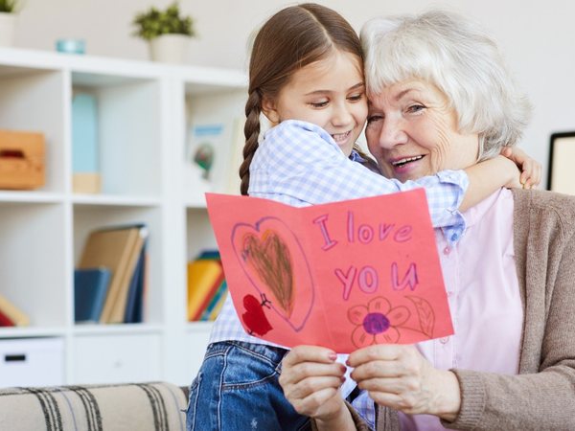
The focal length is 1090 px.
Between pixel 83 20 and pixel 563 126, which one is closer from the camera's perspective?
pixel 563 126

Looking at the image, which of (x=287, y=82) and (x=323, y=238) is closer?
(x=323, y=238)

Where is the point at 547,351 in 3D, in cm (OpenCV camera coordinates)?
(35, 18, 145)

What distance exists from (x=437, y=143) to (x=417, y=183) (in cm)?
11

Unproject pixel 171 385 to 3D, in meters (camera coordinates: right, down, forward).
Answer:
(-0.21, 0.31, 1.99)

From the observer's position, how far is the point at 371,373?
123 centimetres

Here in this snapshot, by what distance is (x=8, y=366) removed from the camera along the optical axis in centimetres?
350

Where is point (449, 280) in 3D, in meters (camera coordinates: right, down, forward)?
(0.24, 0.09, 1.58)

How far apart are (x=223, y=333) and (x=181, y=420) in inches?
17.5

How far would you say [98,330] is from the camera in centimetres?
370

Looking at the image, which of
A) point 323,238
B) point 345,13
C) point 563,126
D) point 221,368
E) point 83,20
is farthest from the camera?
point 83,20

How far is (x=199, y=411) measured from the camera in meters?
1.52

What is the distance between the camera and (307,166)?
1534 mm

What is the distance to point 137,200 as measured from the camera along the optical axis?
380cm

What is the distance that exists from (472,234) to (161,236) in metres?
2.35

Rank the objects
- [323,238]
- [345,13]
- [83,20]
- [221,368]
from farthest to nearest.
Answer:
1. [83,20]
2. [345,13]
3. [221,368]
4. [323,238]

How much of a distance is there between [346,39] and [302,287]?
0.55 m

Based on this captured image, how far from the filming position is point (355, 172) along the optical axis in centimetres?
150

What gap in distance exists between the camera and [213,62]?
4363 millimetres

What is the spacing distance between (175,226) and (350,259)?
270 centimetres

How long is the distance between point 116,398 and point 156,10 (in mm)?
2460

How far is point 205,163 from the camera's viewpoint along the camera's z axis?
4.09 meters

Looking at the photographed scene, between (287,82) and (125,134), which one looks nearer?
(287,82)
